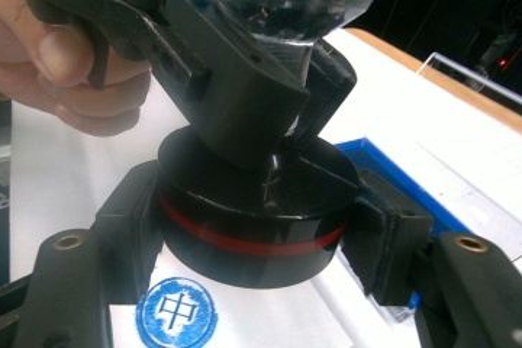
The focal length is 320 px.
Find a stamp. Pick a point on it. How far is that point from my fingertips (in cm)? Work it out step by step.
Where the fingertips would meet: pixel (247, 192), depth ≈ 11.2 cm
Stamp: pixel (177, 318), depth ≈ 16.7 cm
Forward = object depth − fingertip depth = 16.7 − 11.2 = 5.5 cm
Right of the fingertips ≈ -3.3 cm
Down from the fingertips ≈ 7.0 cm
Straight-line distance = √(forward² + right² + down²) = √(5.5² + (-3.3)² + 7.0²) = 9.5 cm
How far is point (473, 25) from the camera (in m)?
1.31
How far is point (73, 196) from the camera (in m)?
0.22
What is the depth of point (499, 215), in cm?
25.1
